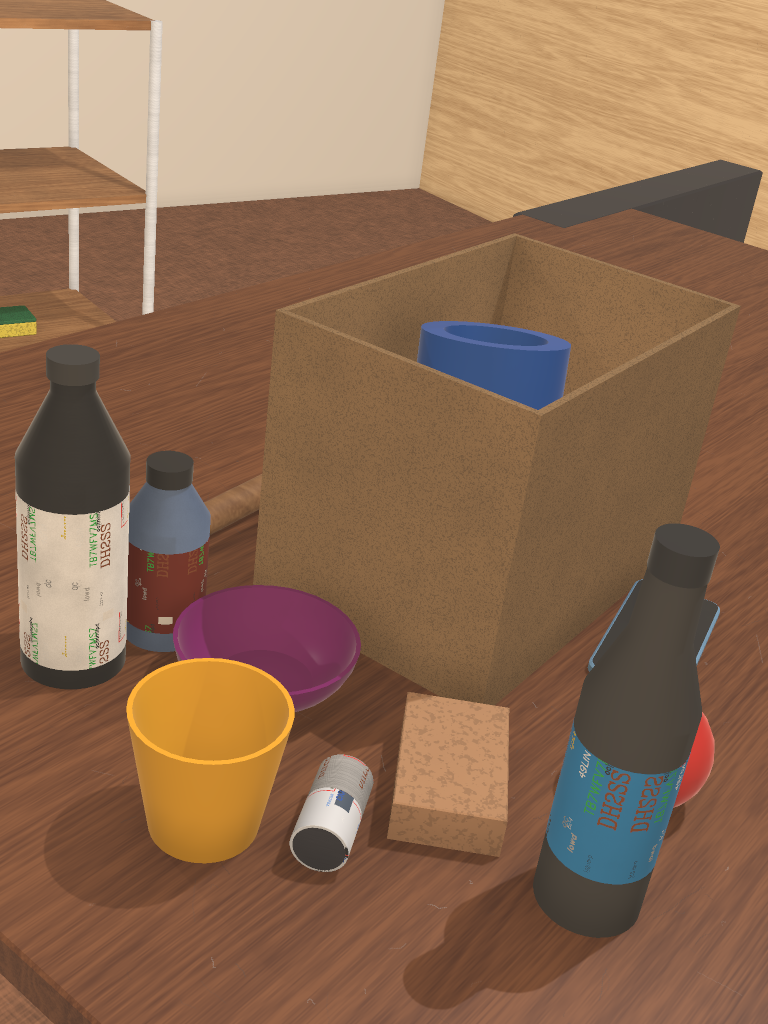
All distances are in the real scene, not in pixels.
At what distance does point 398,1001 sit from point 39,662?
1.038 feet

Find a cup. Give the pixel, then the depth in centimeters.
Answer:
(210,729), 70.3 centimeters

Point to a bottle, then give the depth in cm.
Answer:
(165, 550), 78.6 cm

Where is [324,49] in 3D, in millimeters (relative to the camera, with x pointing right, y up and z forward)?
(-226, 1759, 4665)

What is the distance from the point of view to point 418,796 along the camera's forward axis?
0.69 meters

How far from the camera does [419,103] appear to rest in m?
5.05

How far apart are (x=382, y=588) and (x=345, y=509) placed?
58 millimetres

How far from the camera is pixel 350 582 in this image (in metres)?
0.83

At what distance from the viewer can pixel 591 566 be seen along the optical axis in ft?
2.85

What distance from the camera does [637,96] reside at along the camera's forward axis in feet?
13.86

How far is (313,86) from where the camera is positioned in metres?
4.71

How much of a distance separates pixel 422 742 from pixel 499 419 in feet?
0.65

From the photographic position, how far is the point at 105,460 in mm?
716

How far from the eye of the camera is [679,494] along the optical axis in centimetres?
97.7

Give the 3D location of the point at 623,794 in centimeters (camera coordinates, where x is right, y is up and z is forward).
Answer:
(11.8, -14.0, 60.6)

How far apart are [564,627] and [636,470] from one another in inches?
4.83

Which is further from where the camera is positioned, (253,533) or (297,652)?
(253,533)

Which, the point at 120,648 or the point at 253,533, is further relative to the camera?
the point at 253,533

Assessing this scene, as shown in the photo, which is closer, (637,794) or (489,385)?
(637,794)
